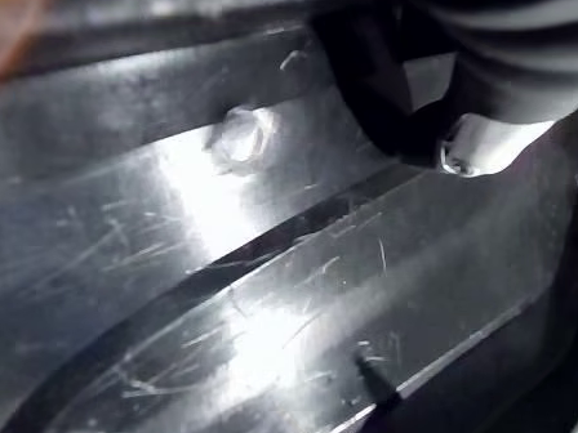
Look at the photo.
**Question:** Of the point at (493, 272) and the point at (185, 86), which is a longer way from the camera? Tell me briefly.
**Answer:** The point at (493, 272), I'd say.

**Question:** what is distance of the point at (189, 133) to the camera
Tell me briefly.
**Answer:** Maybe 8.4 centimeters.

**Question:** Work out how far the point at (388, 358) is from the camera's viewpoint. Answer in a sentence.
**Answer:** The depth is 17.2 centimeters.

